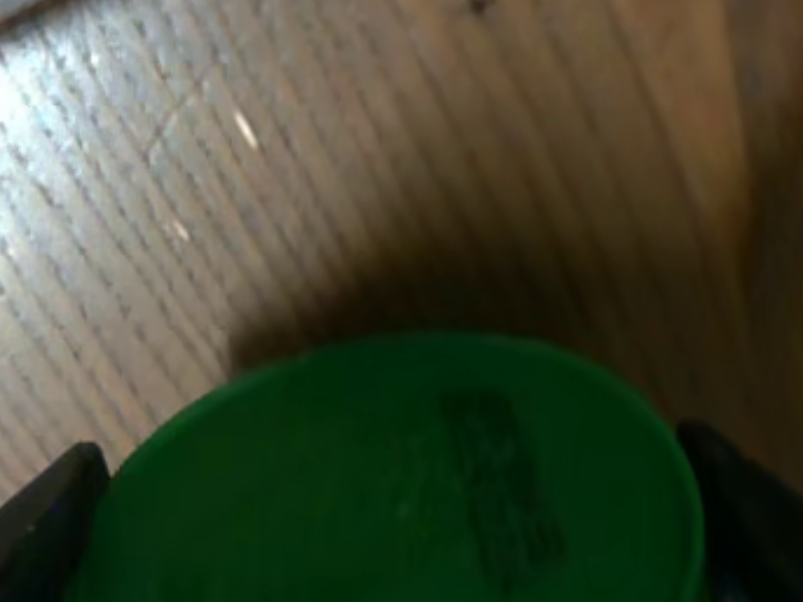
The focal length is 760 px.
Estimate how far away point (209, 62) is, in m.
0.105
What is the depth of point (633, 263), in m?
0.115
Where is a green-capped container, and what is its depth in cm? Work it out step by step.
Pixel: (420, 493)
Edge pixels: (111, 491), (696, 491)
Apparent size = 696 − 111 = 585 px
Real size ≈ 6.0 cm
Distance = focal length × real size ÷ apparent size = 760 × 6.0 ÷ 585 = 7.8 cm
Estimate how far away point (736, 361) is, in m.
0.120
